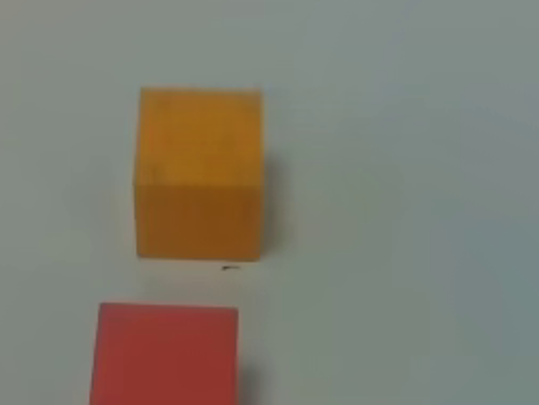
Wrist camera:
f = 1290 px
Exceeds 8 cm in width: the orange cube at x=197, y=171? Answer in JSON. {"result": false}
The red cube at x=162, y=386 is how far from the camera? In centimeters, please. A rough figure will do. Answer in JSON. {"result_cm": 36}
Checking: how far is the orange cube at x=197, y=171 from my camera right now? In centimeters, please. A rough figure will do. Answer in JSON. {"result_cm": 41}
